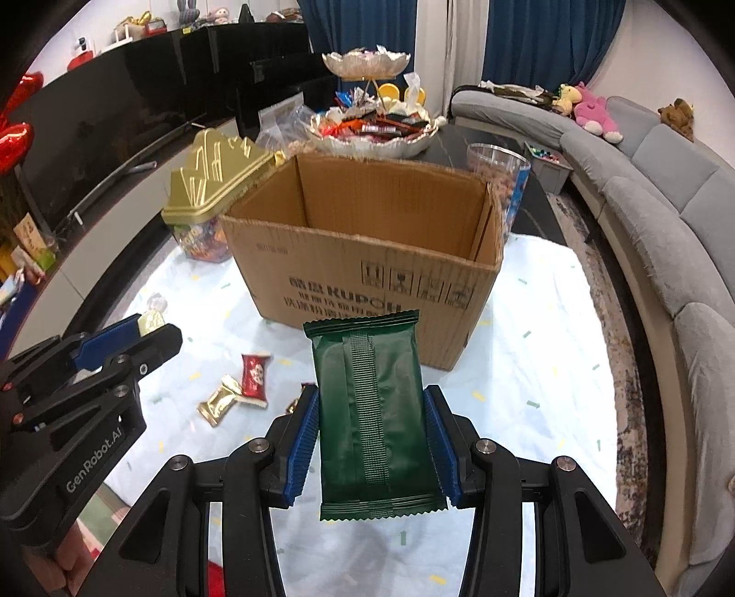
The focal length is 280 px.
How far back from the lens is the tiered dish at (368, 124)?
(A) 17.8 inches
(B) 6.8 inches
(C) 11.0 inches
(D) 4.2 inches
A
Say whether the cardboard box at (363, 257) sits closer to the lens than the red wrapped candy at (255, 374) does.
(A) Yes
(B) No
A
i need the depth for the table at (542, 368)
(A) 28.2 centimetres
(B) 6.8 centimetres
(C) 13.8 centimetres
A
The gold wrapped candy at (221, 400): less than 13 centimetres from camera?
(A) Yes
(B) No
B
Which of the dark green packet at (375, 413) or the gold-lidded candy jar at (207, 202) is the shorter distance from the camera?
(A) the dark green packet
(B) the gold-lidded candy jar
A
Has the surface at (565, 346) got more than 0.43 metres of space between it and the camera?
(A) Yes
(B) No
B
